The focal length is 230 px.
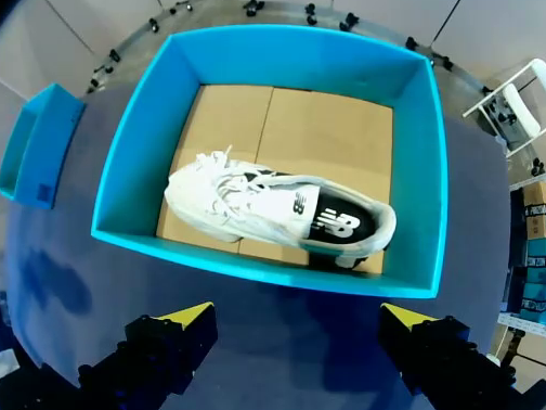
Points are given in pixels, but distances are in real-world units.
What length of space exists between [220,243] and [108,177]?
0.598 ft

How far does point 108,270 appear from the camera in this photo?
340 mm

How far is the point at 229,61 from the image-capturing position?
31.0 centimetres

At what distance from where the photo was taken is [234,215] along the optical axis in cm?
23.7

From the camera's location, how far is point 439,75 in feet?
4.017

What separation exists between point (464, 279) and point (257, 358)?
1.228ft

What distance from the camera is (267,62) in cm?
30.4

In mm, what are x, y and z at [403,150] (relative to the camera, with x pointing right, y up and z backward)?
(185, 83, -284)

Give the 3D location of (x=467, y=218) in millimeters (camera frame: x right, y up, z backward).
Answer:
(342, -16, -296)

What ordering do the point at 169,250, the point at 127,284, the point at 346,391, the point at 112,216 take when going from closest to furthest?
the point at 169,250
the point at 112,216
the point at 346,391
the point at 127,284

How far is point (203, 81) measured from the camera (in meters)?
0.369

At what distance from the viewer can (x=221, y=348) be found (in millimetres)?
298

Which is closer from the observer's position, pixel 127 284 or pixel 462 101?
pixel 127 284

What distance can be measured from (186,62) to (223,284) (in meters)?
0.362

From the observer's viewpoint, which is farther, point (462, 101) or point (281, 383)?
point (462, 101)

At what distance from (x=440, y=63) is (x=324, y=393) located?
2215mm

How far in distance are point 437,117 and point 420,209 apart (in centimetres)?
10.9

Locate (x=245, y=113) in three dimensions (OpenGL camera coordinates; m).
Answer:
(-0.048, 0.153, -0.358)

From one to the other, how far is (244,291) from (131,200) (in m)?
0.205

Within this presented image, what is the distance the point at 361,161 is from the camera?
1.073ft

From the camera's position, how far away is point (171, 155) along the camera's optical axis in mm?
352

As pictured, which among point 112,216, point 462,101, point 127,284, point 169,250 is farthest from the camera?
point 462,101

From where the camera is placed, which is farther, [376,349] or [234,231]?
[376,349]
